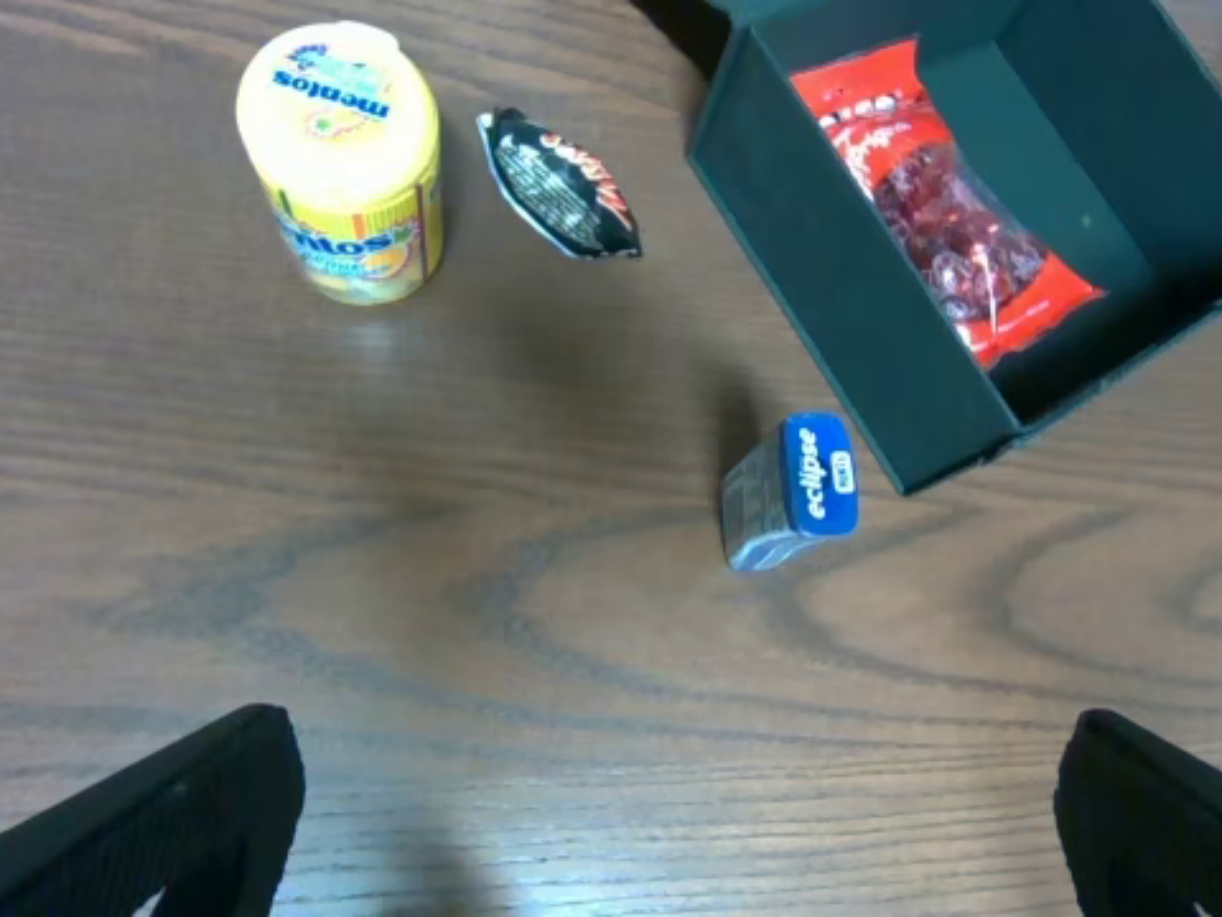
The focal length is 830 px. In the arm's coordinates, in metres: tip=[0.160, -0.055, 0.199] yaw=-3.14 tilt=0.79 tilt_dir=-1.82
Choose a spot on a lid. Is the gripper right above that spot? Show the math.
Lid: at (337, 103)
Where the gripper would land: (520, 726)
Offset right in the picture: about -0.071 m
Offset up in the picture: about 0.171 m
Picture right, in the arm's axes = (cos(yaw), sin(yaw)) = (cos(-3.14), sin(-3.14)) = (-1.000, -0.002)
Picture up, in the arm's axes = (-sin(yaw), cos(yaw)) = (0.002, -1.000)
Move = offset right * picture right + offset up * picture up = -0.071 * (-1.000, -0.002) + 0.171 * (0.002, -1.000) = (0.071, -0.171) m
New position = tip + move = (0.160, -0.055) + (0.071, -0.171) = (0.231, -0.226) m
Length of the move = sqrt(0.071^2 + (-0.171)^2) = 0.185 m
Lined up (within 0.02 m)? 0.185 >= 0.02, so no
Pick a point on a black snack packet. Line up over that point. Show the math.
Black snack packet: at (556, 182)
Where the gripper would land: (520, 726)
Offset right in the picture: about -0.001 m
Offset up in the picture: about 0.208 m
Picture right, in the arm's axes = (cos(yaw), sin(yaw)) = (cos(-3.14), sin(-3.14)) = (-1.000, -0.002)
Picture up, in the arm's axes = (-sin(yaw), cos(yaw)) = (0.002, -1.000)
Move = offset right * picture right + offset up * picture up = -0.001 * (-1.000, -0.002) + 0.208 * (0.002, -1.000) = (0.001, -0.208) m
New position = tip + move = (0.160, -0.055) + (0.001, -0.208) = (0.161, -0.263) m
Length of the move = sqrt(0.001^2 + (-0.208)^2) = 0.208 m
Lined up before the move (within 0.02 m)? 0.208 >= 0.02, so no
